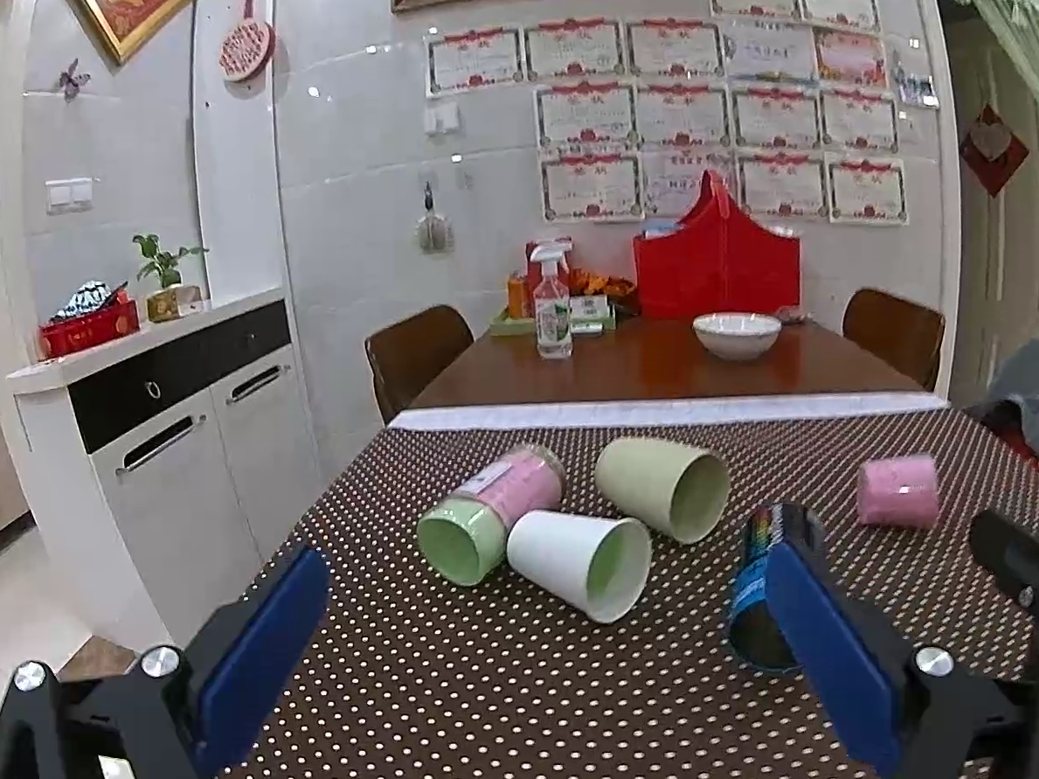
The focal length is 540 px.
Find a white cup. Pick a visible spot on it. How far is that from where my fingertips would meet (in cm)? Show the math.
Where the fingertips would meet: at (541, 535), depth ≈ 13.1 cm
White cup: at (614, 569), depth ≈ 37.9 cm
Ahead = object depth − fingertip depth = 37.9 − 13.1 = 24.8 cm
Right of the fingertips ≈ 5.3 cm
Down from the fingertips ≈ 9.3 cm
Distance = √(ahead² + right² + down²) = √(24.8² + 5.3² + 9.3²) = 27.0 cm
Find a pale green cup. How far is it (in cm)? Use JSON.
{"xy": [677, 471], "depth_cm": 40.4}
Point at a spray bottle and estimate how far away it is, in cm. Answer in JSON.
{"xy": [550, 293], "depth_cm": 101.0}
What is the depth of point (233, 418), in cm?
130.2
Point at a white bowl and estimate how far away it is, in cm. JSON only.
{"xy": [736, 337], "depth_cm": 89.2}
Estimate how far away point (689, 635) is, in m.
0.329
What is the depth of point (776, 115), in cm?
125.7
